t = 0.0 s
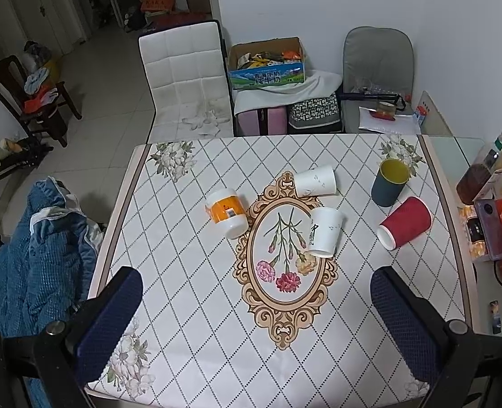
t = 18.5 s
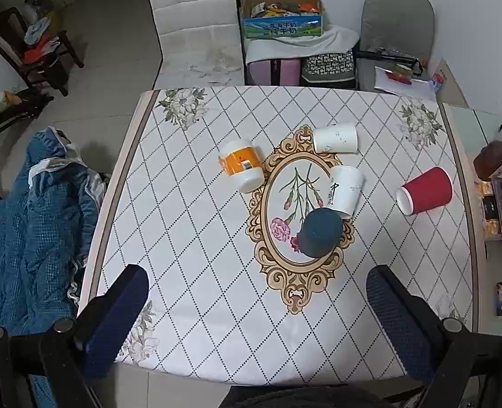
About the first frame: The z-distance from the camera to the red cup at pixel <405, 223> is 20.9 inches.
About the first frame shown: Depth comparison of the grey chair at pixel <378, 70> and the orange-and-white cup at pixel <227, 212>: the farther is the grey chair.
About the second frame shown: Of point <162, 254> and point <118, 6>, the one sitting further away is point <118, 6>.
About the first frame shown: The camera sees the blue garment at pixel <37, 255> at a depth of 33.5 inches.
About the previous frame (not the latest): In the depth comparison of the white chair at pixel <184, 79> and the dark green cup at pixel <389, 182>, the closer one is the dark green cup.
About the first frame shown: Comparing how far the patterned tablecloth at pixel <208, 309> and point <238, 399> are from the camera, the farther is the patterned tablecloth at pixel <208, 309>.
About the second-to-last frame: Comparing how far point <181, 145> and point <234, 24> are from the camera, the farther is point <234, 24>.
